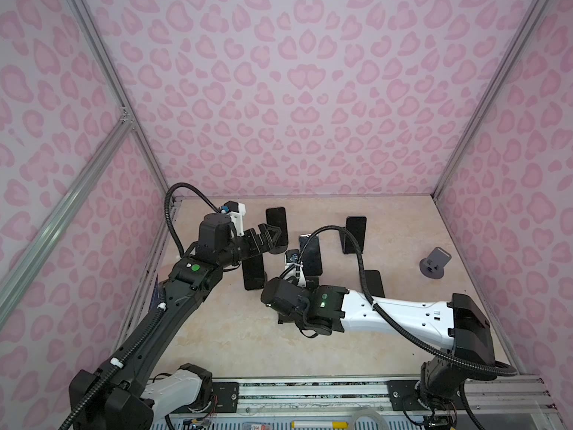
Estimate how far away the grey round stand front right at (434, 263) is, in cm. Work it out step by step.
Actual size ≈ 10.8 cm
Edge pixels: (427, 277), (441, 249)
Apparent size = sqrt((441 - 427)^2 + (277 - 249)^2) = 31 px
Focal length ≈ 280 px
Distance from the camera = focal length * actual size / apparent size = 280 * 10.8 / 31 = 97.5 cm
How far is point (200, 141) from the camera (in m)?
1.048
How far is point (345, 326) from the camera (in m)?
0.510
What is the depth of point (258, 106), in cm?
95.5
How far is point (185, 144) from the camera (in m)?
1.050
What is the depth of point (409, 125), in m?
1.016
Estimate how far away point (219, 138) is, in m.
1.041
